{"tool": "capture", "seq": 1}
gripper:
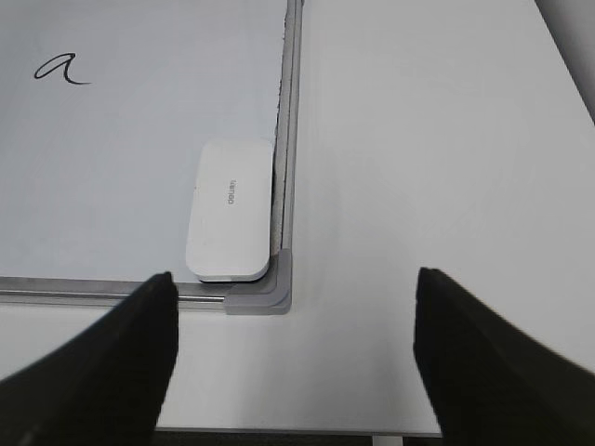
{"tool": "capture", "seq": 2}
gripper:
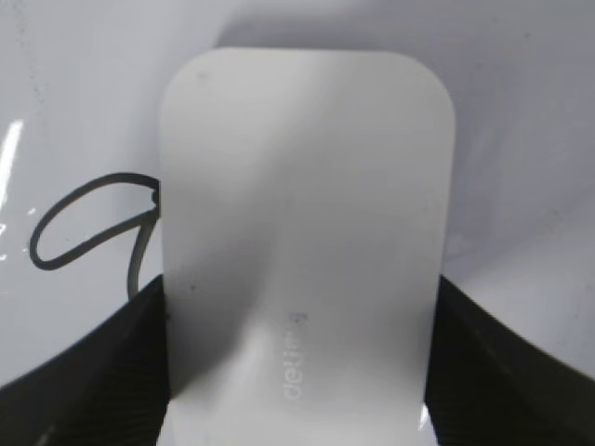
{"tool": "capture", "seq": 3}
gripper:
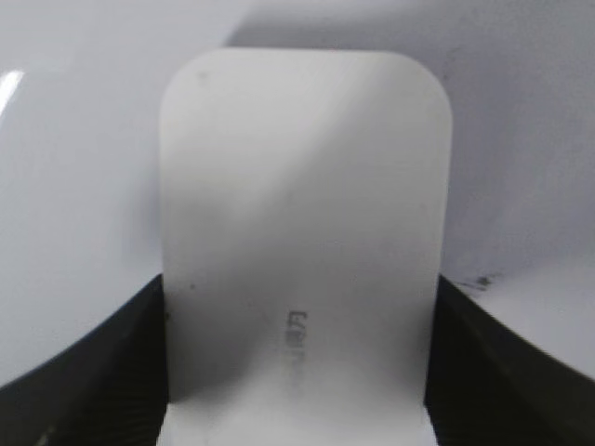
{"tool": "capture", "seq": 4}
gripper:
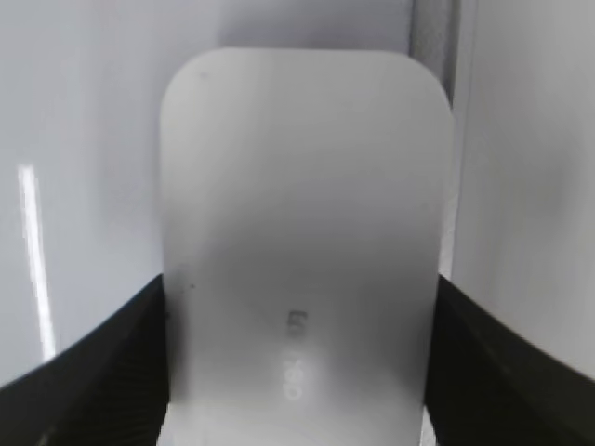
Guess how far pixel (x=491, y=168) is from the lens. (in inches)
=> Somewhere near 6 inches.
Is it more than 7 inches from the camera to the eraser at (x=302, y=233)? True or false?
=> False.
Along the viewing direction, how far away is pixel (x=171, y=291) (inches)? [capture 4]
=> Looks like 4 inches.
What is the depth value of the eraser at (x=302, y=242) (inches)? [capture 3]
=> The camera is 4 inches from the eraser at (x=302, y=242).
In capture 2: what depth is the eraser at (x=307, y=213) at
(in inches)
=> Approximately 4 inches.
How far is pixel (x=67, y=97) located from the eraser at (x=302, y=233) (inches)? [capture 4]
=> It's about 4 inches.
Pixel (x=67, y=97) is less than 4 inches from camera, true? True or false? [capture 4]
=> False.
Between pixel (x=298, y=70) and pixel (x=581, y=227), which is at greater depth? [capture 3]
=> I think pixel (x=581, y=227).
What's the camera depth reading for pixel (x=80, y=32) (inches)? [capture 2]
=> 5 inches or so.
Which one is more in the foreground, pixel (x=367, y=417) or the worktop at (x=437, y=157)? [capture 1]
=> Pixel (x=367, y=417).
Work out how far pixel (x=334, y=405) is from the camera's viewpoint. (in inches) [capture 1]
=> The depth is 12 inches.
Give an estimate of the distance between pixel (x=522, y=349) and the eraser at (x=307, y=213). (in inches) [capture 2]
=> ~2 inches
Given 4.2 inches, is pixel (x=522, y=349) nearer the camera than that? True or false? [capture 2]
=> True.
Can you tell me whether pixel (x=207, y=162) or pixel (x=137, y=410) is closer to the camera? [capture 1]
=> Pixel (x=137, y=410).
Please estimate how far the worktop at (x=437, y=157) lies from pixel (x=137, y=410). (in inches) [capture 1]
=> ~15 inches
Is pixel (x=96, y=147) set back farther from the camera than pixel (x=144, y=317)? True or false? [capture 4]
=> True.
